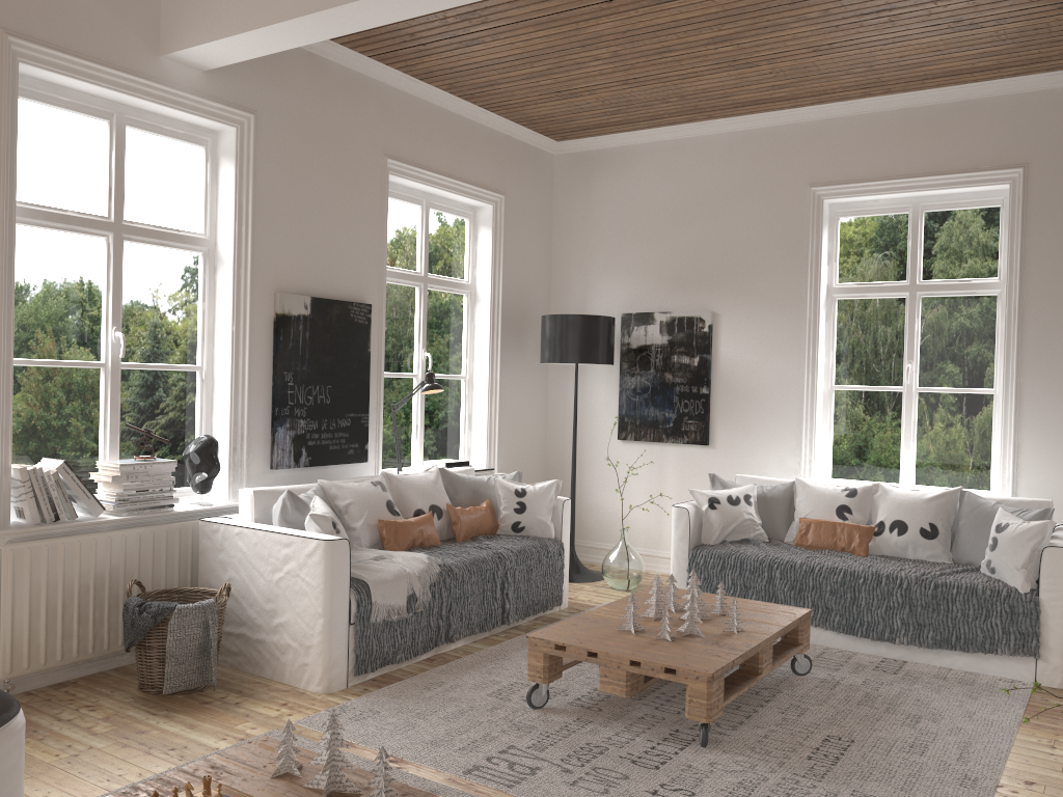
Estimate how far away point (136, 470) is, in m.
4.162
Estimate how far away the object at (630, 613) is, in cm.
375.1
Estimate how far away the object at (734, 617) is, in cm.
378.5
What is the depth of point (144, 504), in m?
4.162
